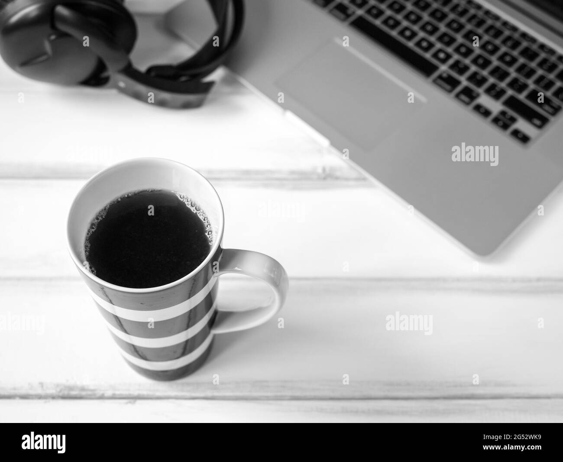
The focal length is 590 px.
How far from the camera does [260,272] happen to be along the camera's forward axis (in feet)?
1.40

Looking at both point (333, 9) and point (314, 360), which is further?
point (333, 9)

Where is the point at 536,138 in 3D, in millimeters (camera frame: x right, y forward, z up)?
(283, 650, 103)

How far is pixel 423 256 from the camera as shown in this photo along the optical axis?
0.60m

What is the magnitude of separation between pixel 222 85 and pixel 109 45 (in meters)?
0.14

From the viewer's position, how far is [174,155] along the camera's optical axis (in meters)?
0.65

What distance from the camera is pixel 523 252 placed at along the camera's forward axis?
1.99 feet

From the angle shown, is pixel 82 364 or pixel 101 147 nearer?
pixel 82 364

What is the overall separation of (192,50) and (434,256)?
1.26 feet

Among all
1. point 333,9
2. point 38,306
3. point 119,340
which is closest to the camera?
point 119,340

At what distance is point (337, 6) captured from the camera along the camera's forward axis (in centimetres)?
73

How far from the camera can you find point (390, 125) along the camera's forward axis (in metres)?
0.66

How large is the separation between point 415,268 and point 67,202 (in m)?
0.37

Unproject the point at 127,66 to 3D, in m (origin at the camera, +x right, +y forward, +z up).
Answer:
(-0.17, 0.64, 0.18)

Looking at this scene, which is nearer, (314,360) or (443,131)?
(314,360)

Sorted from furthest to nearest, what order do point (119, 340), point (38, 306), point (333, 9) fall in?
point (333, 9) > point (38, 306) > point (119, 340)

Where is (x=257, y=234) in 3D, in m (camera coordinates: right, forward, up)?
(-0.02, 0.61, 0.00)

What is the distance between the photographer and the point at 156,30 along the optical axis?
0.73 meters

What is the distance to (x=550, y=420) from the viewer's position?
530mm

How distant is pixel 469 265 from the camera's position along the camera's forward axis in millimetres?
598

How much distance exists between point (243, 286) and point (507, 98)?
37 cm

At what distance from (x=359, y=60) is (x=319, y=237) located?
0.24 m

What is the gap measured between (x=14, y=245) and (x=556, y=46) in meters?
0.66
